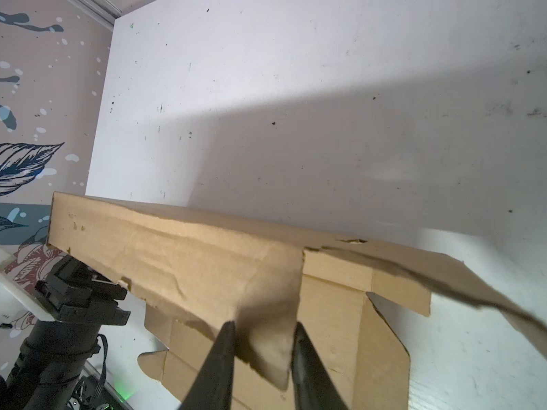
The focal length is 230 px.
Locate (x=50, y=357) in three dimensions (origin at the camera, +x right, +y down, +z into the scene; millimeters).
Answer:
(-213, 137, 212)

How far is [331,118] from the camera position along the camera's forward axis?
0.266 meters

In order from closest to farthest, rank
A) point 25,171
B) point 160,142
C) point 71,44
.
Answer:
point 160,142 < point 25,171 < point 71,44

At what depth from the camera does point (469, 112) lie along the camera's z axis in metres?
0.210

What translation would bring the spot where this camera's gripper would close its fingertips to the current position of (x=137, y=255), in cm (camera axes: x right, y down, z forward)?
(-7.4, -2.2, 3.7)

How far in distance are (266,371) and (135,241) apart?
102 mm

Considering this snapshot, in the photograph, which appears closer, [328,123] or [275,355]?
[275,355]

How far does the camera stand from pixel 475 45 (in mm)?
212

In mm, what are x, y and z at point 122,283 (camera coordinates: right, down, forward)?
(-93, 45, 139)

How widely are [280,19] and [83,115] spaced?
1.775 ft

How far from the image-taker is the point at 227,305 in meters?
0.093

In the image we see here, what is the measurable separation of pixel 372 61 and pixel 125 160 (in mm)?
460

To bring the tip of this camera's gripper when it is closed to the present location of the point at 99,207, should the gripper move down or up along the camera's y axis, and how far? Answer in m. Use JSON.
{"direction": "up", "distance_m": 0.048}

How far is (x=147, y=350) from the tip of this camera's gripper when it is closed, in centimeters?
39.0

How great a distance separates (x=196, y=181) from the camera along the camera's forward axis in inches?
14.02

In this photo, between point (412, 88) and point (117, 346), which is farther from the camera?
point (117, 346)

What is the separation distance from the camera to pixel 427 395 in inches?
8.19

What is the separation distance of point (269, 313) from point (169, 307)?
6.0 centimetres

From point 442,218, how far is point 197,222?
0.704ft

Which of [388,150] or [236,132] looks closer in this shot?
[388,150]

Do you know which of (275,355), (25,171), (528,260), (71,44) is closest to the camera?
(275,355)

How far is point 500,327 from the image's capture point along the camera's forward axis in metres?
0.191

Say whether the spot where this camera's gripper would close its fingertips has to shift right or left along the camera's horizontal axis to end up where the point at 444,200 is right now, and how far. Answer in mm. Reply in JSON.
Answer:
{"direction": "right", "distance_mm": 158}

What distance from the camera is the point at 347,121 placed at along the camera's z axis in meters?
0.258

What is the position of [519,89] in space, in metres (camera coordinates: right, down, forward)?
(0.201, -0.089, 0.197)

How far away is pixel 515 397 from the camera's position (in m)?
0.185

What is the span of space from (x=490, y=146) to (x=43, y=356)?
0.440 meters
